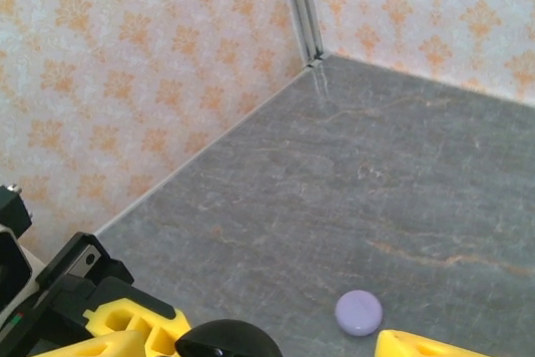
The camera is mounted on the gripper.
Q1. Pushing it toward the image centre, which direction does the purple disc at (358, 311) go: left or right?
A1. left

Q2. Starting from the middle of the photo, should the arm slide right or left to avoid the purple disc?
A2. left

